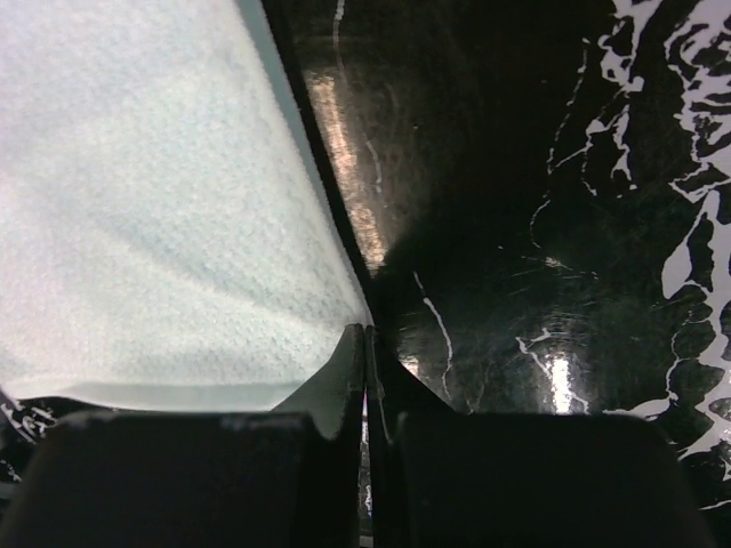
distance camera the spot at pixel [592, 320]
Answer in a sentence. The spot at pixel [592, 320] lies at roughly 131 mm from the camera.
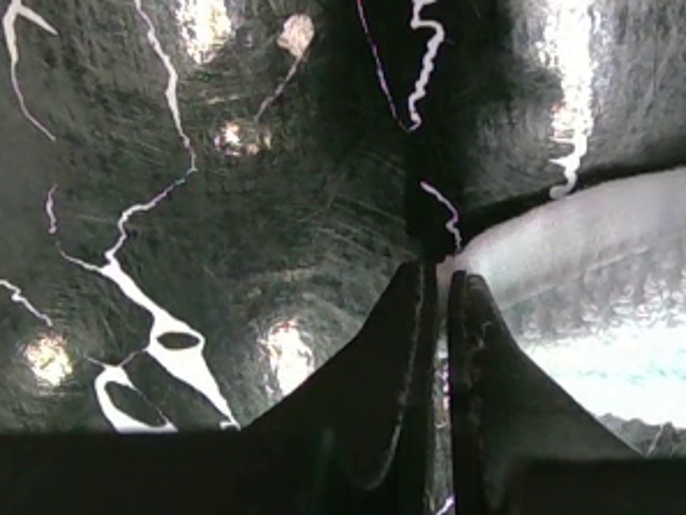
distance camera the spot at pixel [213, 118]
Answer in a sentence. The spot at pixel [213, 118] lies at roughly 142 mm from the camera.
